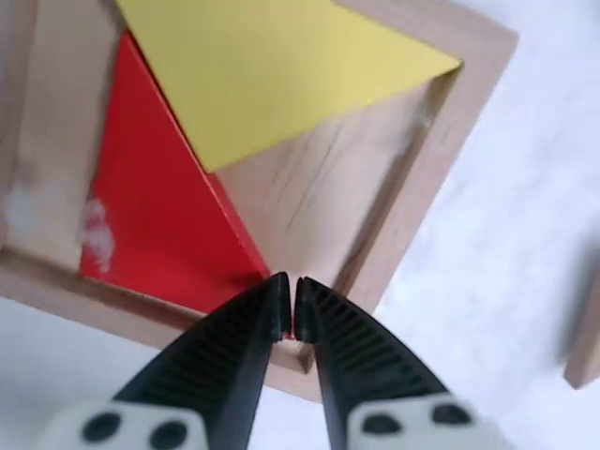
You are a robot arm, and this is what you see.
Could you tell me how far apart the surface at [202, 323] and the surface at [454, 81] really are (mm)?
Roughly 89 mm in a straight line.
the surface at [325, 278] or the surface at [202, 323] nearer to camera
I'd say the surface at [202, 323].
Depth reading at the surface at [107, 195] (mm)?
Looks like 129 mm.
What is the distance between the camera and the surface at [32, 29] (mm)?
Its depth is about 115 mm.
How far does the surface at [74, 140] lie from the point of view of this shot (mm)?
126 mm, roughly.
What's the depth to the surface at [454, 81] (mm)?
The surface at [454, 81] sits about 111 mm away.
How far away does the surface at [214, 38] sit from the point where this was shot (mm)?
The surface at [214, 38] sits about 106 mm away.
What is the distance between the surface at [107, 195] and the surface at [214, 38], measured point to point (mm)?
About 57 mm.
